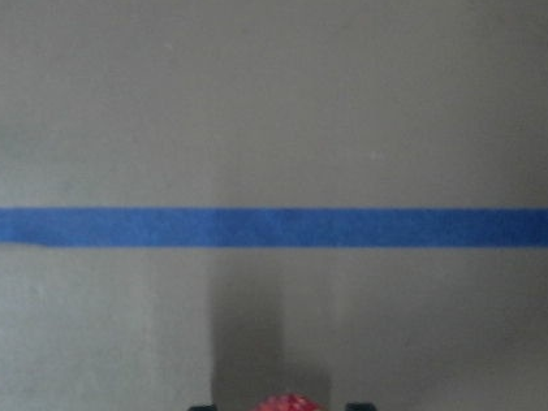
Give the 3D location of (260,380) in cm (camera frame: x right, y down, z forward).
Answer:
(-0.3, 4.6, 15.9)

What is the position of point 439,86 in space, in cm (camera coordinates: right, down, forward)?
(4.0, -2.9, 14.9)

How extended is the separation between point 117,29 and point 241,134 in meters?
0.038

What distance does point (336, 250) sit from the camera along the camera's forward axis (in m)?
0.154

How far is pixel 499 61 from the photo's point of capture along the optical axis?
149 mm

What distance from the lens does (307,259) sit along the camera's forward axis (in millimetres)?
154

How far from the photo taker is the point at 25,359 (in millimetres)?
152

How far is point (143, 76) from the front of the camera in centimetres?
14.3

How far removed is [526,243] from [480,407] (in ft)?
0.151

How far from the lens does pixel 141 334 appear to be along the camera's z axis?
0.504 feet

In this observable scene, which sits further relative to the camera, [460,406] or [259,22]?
[460,406]

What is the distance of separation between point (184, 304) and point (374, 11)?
3.36 inches

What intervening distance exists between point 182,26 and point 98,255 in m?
0.059

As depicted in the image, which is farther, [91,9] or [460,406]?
[460,406]

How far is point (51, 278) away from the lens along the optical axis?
0.149 metres

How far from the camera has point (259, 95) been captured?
146mm

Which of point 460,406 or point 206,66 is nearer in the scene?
point 206,66

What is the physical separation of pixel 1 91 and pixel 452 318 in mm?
126

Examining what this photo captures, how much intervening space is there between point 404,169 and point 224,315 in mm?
58

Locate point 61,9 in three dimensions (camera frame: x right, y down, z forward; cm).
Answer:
(-4.9, -4.5, 13.9)

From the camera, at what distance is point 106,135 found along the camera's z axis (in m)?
0.145
